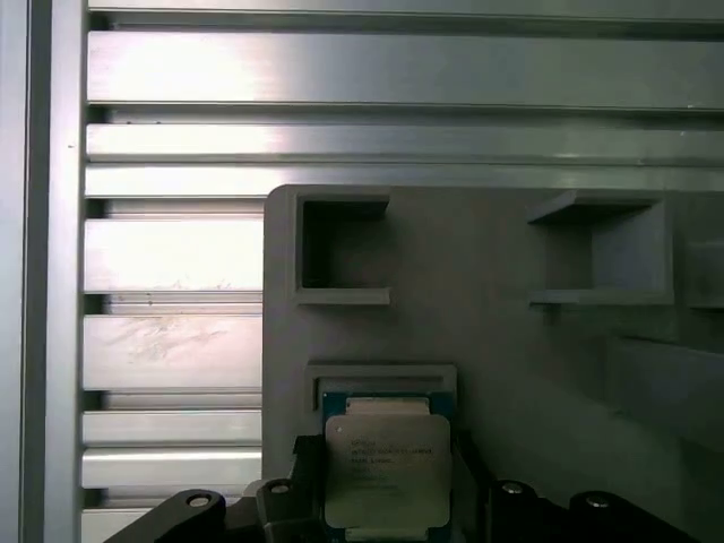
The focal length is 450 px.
The z-distance from the camera to the spot at (275, 411) is 0.18 m.
Relative to the camera, the cpu at (388, 471) sits at a depth of 0.15 m.
The distance from the spot at (274, 104) to the cpu at (388, 471) is 0.15 m.
The camera sees the spot at (274, 104) at a depth of 0.19 m.
The distance from the camera to the spot at (62, 20) is 0.19 m.
The image puts the spot at (128, 249) at a depth of 0.19 m.
Along the camera's viewing axis, the spot at (77, 429) is 0.18 m out.
The direct distance between the spot at (152, 226) and the spot at (62, 20) works out to 0.10 m.
